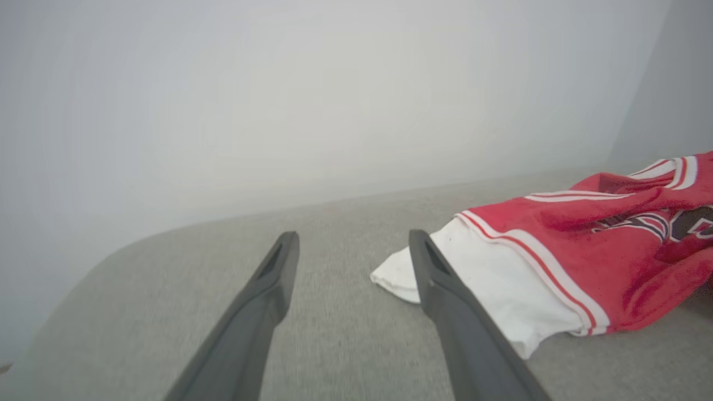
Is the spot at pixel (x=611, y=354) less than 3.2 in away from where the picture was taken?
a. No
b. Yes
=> a
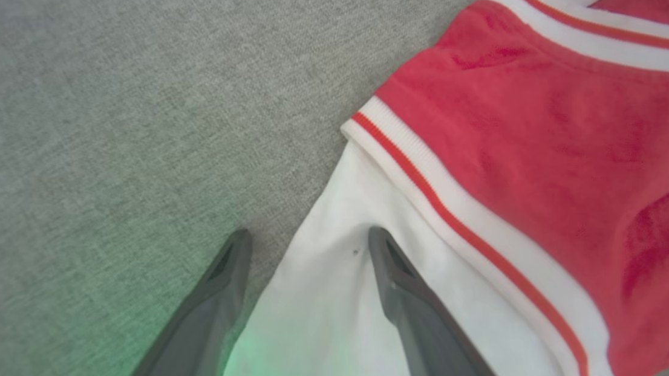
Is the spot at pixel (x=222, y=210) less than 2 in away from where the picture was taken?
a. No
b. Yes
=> a
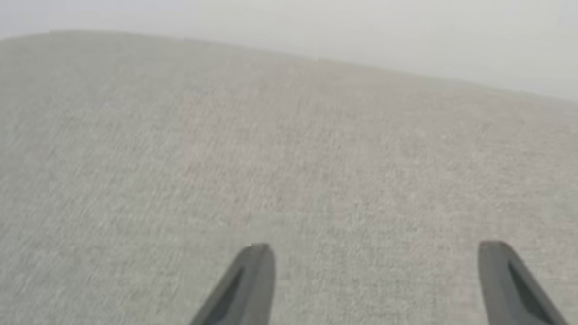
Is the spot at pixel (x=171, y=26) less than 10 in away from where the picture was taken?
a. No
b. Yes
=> a
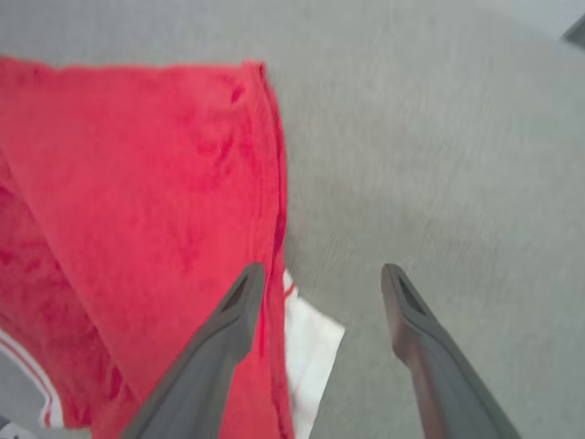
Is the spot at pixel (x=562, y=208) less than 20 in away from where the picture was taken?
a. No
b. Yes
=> b
